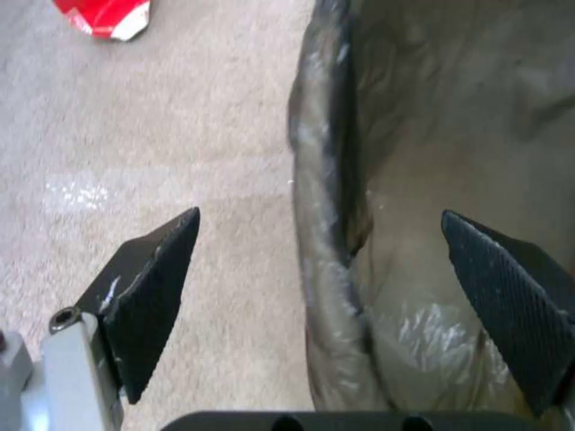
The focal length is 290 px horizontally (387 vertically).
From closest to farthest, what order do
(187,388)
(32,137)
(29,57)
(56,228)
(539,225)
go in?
(539,225)
(187,388)
(56,228)
(32,137)
(29,57)

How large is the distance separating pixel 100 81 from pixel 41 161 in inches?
4.60

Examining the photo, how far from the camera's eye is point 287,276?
1.101 feet

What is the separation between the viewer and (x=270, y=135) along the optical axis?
0.404 meters

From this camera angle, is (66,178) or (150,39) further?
(150,39)

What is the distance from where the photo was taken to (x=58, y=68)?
441 millimetres

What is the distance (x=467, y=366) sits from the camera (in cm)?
30.2

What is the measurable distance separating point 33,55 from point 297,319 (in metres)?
0.502

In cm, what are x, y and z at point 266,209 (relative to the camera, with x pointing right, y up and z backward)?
(-2.6, 0.8, -36.6)

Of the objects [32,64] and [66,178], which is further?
[32,64]

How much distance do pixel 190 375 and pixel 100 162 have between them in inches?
9.66

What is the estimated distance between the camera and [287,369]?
29.7 cm

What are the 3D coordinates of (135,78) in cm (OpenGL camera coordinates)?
(-22.6, 15.6, -43.5)

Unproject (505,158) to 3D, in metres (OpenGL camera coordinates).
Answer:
(0.171, 0.035, -0.228)

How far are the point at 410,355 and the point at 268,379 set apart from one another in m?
0.150

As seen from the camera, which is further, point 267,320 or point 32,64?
point 32,64

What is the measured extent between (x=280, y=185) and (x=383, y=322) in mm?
172

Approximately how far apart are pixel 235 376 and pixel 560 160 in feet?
0.981

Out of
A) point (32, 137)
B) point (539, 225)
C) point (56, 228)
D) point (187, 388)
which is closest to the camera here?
point (539, 225)

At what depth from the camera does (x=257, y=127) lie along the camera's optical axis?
40.8 centimetres

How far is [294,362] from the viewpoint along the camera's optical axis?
0.984 feet

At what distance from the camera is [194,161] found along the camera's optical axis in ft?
1.271

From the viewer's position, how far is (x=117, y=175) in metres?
0.378
